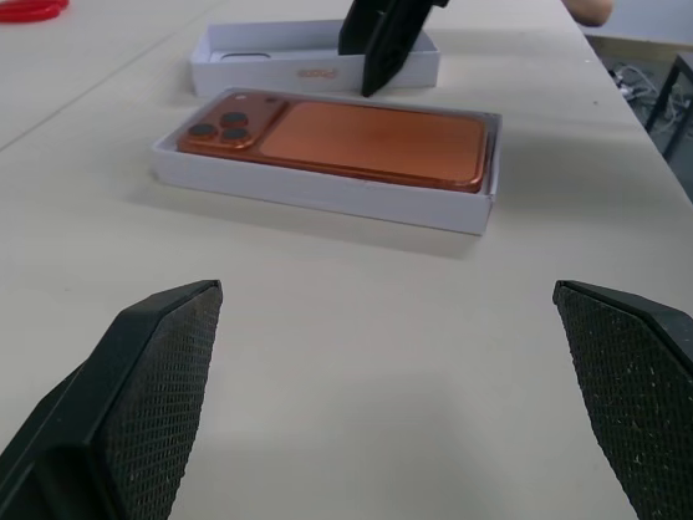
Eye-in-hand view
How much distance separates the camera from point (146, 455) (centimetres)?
6.6
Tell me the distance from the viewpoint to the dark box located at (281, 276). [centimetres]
No dark box visible.
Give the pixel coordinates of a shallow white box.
(319, 195)
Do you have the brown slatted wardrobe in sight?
No.
